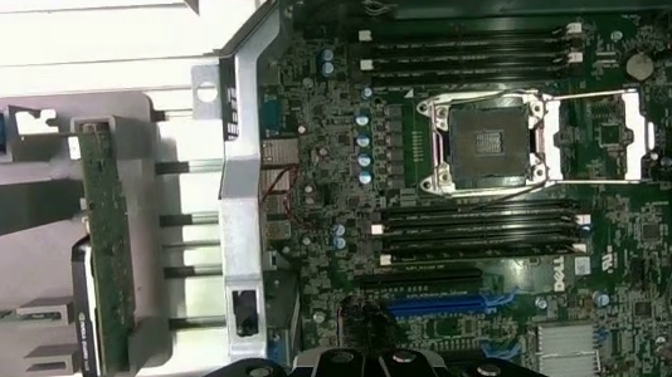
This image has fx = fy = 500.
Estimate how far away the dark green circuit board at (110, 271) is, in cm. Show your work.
Physical span ≈ 16.4 cm
Edges: (97, 121), (120, 371)
Span in the image = √((120 − 97)² + (371 − 121)²) = 251 px
Depth = focal length × physical span / span in the image = 500 × 16.4 / 251 = 32.7 cm
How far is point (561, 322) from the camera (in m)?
0.362
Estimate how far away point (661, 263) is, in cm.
36.6
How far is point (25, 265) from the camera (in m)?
0.365
